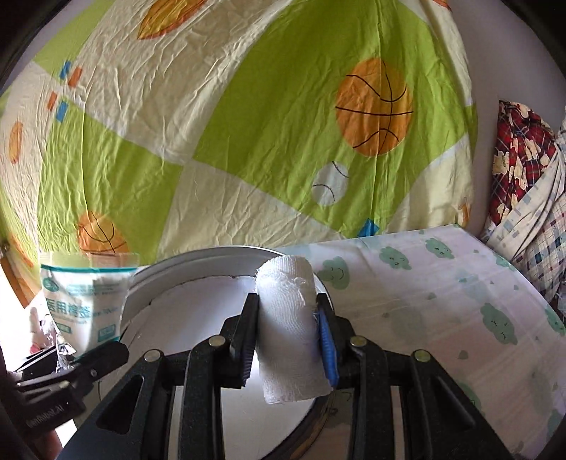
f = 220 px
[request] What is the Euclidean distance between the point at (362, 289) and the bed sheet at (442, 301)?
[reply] Approx. 10.7 cm.
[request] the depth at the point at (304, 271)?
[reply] Approx. 12.1 cm.
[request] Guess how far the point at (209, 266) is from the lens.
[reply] Approx. 28.4 cm.
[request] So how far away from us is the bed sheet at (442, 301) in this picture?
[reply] Approx. 20.5 cm.
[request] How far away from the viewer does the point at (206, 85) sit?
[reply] Approx. 22.8 cm.
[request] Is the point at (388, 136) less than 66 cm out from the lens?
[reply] Yes.
